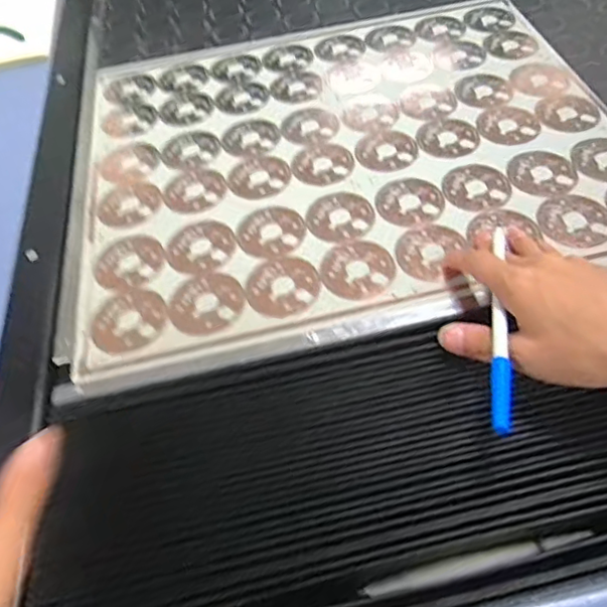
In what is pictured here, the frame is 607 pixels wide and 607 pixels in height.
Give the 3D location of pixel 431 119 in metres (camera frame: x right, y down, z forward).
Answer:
(0.125, -0.181, 0.574)

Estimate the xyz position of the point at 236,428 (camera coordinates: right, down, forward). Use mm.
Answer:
(-44, 79, 417)

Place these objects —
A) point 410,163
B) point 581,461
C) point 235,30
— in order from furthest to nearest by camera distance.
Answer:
point 235,30 > point 410,163 > point 581,461

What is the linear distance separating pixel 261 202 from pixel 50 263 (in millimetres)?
184

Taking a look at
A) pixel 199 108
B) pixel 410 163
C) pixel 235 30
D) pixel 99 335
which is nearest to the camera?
pixel 99 335

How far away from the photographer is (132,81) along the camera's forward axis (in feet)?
2.18

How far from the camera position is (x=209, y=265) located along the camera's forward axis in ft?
1.64

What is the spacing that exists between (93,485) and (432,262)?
28.1cm

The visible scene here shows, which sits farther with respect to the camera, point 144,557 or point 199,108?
point 199,108

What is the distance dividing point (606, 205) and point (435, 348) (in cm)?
20.9

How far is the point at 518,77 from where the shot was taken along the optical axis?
23.68 inches

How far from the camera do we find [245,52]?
0.68 meters

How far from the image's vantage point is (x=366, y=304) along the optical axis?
1.525 feet

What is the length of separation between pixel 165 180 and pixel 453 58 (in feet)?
1.10

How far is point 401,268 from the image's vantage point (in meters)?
0.48

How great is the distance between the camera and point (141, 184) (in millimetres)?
565

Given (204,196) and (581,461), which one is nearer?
(581,461)

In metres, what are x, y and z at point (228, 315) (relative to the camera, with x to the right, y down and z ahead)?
(-0.057, 0.006, 0.470)

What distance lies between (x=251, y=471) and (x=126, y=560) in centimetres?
8.5

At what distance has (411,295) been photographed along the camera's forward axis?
46.5cm

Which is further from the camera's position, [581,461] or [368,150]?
[368,150]

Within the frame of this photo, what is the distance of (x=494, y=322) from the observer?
1.315ft

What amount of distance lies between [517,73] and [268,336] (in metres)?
0.39
